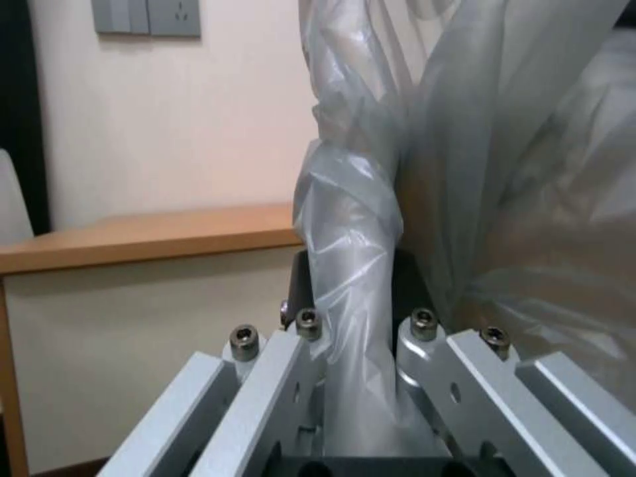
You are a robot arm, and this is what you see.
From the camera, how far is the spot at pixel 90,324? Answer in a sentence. From where the picture was taken, the spot at pixel 90,324 is about 28.2 cm away.
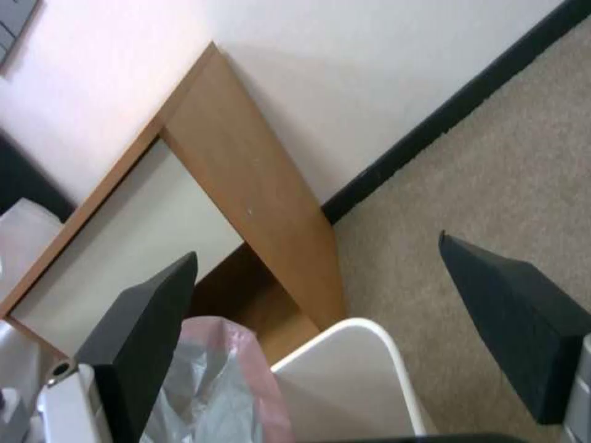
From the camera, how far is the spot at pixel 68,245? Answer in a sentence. From where the picture was taken, the spot at pixel 68,245 is about 40.1 cm away.
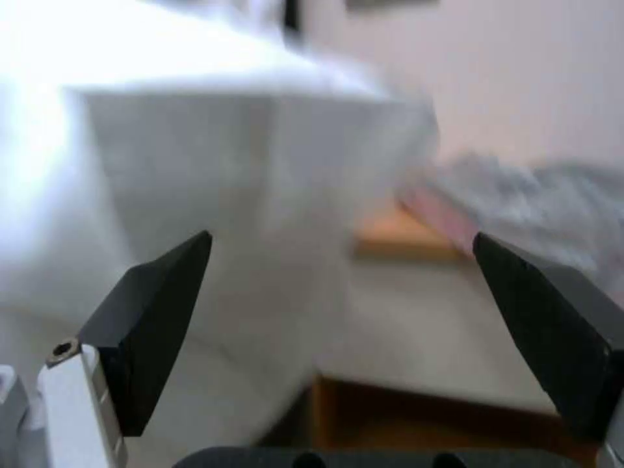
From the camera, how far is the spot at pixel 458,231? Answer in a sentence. From where the picture was taken, the spot at pixel 458,231 is about 32.6 cm away.
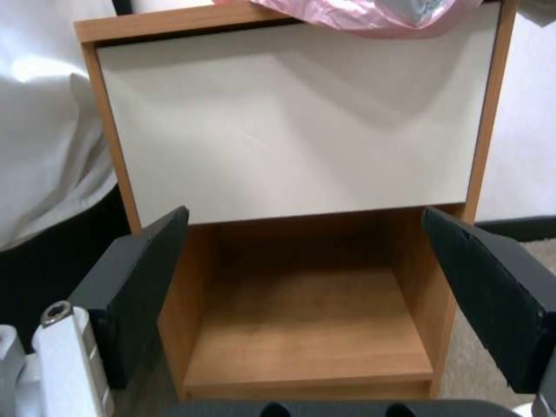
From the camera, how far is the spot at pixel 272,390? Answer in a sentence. From where the picture was taken, the spot at pixel 272,390 is about 41.2 cm away.
